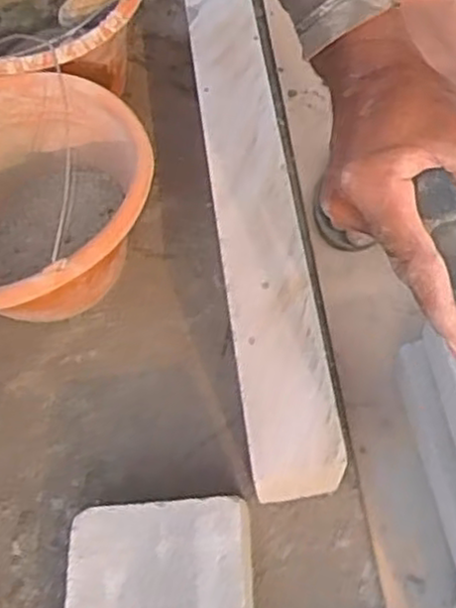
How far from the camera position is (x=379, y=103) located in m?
0.309

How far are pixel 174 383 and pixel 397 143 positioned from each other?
0.508 m

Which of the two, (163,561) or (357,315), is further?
(357,315)

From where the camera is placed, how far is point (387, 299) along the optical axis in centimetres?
76.7

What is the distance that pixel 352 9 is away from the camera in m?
0.320

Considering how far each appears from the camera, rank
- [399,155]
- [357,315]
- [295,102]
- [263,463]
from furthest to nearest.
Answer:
1. [295,102]
2. [357,315]
3. [263,463]
4. [399,155]

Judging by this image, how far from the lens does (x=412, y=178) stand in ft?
1.003

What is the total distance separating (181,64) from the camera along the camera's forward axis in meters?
0.956

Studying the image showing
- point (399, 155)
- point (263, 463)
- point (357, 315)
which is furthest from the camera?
point (357, 315)

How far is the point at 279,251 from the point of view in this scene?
661 millimetres

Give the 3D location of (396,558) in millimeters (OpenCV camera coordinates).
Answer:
(155, 226, 698)

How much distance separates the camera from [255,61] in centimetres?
74.4

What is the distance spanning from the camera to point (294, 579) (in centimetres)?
70.9

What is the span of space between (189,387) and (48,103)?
1.076 ft

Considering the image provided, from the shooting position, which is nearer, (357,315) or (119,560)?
(119,560)

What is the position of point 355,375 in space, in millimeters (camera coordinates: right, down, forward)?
(129, 68, 741)

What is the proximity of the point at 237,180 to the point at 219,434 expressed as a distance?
0.250 metres

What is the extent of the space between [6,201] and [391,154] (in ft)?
1.963

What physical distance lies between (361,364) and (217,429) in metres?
0.155

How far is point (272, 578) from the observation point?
710mm

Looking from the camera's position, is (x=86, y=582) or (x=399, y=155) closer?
(x=399, y=155)

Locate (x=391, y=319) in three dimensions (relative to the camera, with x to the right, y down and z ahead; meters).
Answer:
(0.172, 0.015, 0.762)

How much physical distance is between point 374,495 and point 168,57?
609 mm
